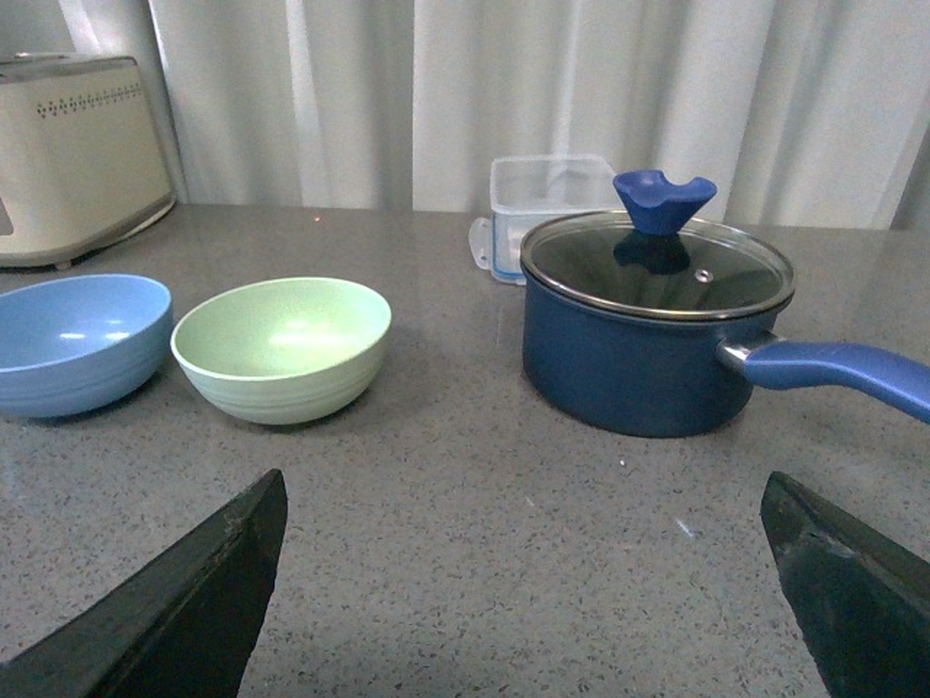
- The green bowl near <282, 349> sits toward which compass direction, east or west, if this photo was taken with the camera level and looking north?
= west
- A vertical line starts at the photo's centre and slides sideways. To cross the whole pot near <692, 338> before reaching a side edge, which way should it slide, left or right?
= right
- To keep the long blue handle near <882, 374> in the shot while discarding one half, left or right, which half goes?
= left
